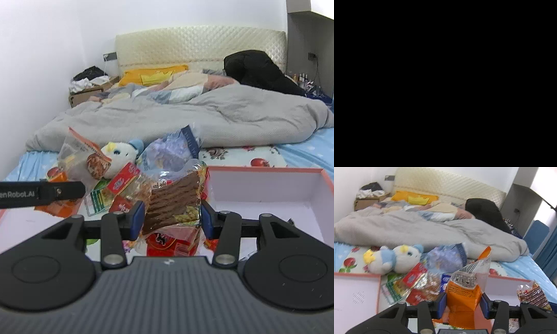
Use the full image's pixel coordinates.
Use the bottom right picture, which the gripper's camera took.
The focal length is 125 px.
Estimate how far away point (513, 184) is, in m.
1.690
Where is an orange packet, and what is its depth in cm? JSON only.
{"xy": [464, 294], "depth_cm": 13.8}
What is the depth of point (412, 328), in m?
0.326
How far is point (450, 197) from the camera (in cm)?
169.5
